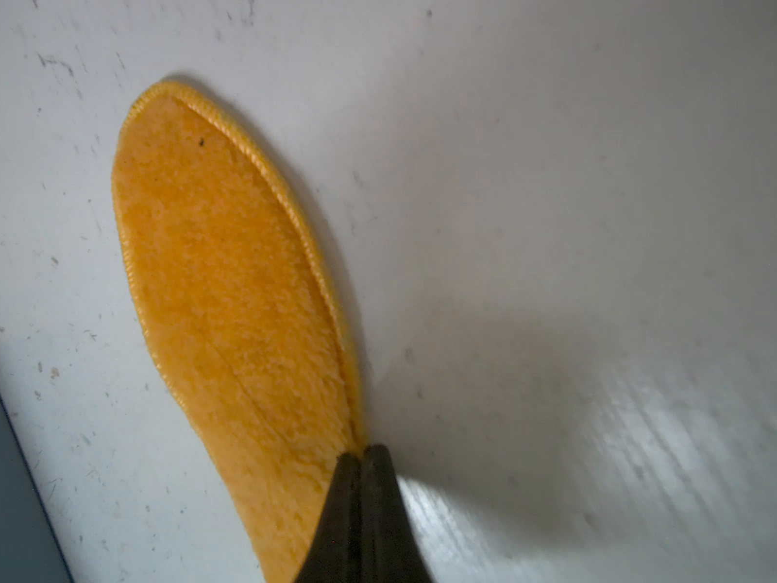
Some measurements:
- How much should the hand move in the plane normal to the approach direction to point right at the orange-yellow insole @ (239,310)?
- In the gripper frame, pointing the fingers straight at the orange-yellow insole @ (239,310) calls for a shift of 0.037 metres to the left and 0.036 metres up.
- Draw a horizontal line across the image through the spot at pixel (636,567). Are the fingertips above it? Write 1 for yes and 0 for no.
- 1.
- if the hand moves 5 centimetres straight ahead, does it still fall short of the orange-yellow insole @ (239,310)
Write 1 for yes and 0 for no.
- 0
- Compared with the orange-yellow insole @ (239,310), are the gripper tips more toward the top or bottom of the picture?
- The gripper tips are closer to the bottom edge than the orange-yellow insole @ (239,310).
